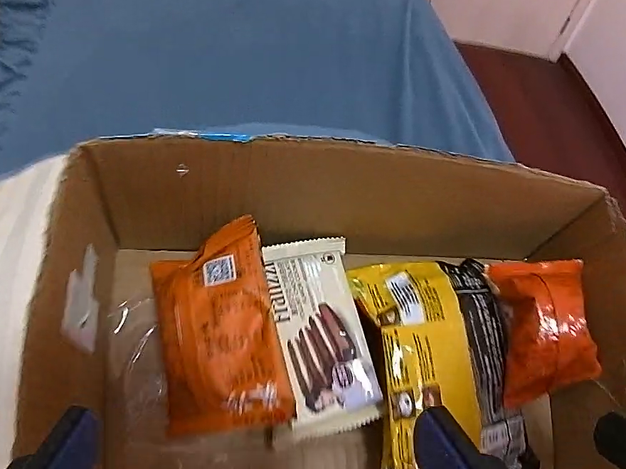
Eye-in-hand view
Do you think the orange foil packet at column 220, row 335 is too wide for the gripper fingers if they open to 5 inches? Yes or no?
no
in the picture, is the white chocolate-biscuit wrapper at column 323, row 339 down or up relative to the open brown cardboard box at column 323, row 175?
down
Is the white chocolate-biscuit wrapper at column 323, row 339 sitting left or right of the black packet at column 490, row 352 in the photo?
left
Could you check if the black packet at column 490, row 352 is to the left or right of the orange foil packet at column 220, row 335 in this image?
right
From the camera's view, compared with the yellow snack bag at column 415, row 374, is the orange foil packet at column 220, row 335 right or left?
left
